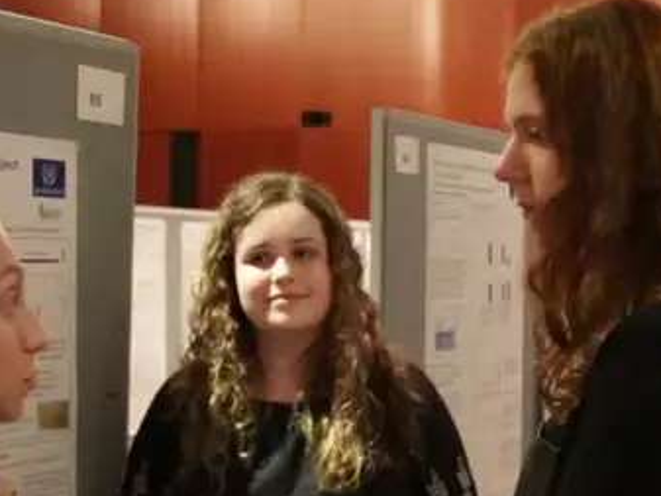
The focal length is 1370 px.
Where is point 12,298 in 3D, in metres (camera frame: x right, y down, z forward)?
(-0.26, 0.04, 1.13)

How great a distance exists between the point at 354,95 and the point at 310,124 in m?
0.30

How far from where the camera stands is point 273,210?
6.32ft

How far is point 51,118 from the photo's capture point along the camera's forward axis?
1.72 meters

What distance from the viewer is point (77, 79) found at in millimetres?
1762

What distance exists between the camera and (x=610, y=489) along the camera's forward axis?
102cm

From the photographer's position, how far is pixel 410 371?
77.6 inches

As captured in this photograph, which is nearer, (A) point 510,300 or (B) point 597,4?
(B) point 597,4

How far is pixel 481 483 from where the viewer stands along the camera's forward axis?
9.39 ft

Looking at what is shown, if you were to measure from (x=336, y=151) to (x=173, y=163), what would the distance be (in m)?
1.04

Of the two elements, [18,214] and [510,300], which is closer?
[18,214]

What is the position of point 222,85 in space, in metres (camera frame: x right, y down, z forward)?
(-0.63, -0.95, 8.22)

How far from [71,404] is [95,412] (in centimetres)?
5

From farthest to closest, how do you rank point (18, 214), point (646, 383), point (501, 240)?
point (501, 240)
point (18, 214)
point (646, 383)

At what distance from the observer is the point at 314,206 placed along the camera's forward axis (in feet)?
6.38

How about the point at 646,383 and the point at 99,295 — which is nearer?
the point at 646,383

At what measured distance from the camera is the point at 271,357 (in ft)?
6.34

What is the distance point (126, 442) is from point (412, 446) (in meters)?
0.40

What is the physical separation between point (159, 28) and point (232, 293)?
657 cm

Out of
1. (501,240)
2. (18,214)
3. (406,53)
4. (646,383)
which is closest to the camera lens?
(646,383)

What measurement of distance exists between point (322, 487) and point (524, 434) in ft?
4.61

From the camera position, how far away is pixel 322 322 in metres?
1.93

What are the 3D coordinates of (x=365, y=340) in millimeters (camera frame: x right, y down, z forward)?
(50, 129, 1921)
